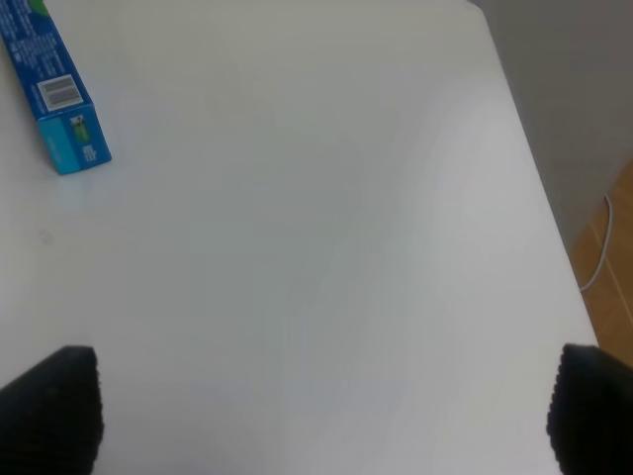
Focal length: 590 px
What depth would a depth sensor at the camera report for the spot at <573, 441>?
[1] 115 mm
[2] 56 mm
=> [1]
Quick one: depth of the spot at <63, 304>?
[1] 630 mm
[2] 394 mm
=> [2]
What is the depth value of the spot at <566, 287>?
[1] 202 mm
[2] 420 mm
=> [2]
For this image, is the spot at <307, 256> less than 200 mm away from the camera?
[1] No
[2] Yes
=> [1]
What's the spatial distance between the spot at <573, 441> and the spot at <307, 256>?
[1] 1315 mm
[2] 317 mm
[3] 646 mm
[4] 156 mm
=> [2]
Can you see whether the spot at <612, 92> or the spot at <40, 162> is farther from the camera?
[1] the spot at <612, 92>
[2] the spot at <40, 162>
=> [1]
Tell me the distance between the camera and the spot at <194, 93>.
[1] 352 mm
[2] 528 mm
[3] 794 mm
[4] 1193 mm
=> [2]
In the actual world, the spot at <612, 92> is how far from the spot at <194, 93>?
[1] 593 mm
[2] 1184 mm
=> [1]
